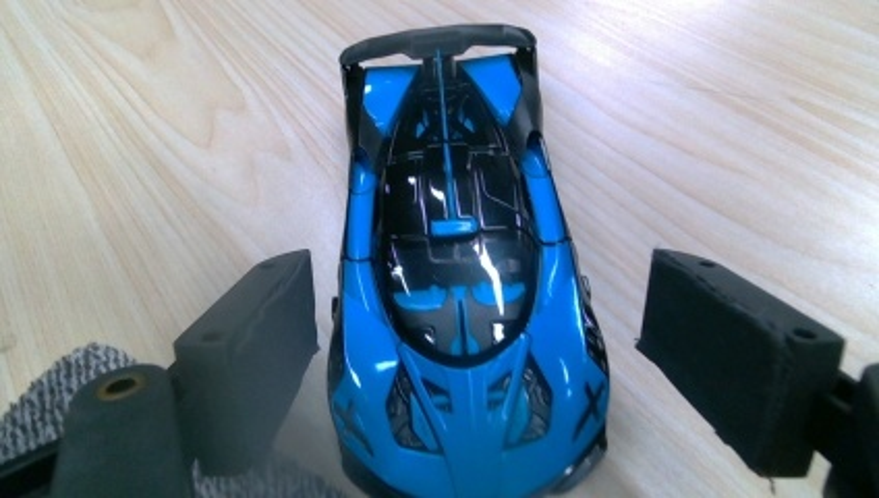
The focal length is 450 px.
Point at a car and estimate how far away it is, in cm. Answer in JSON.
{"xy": [467, 380], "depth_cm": 10.5}
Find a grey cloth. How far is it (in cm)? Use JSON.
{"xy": [32, 422], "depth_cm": 9.5}
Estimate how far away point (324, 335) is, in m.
0.136
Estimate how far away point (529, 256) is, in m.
0.118
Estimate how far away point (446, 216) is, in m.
0.122
